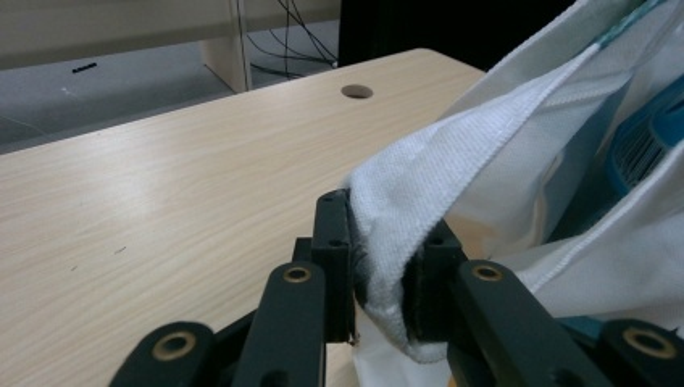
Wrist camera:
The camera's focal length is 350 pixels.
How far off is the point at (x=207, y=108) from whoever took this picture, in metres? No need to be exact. 0.47 metres
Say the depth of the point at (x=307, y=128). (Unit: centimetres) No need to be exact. 45 centimetres
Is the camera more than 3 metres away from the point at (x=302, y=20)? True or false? false
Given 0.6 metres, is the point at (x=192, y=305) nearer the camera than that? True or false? true
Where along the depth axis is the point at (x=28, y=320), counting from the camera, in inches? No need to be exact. 9 inches
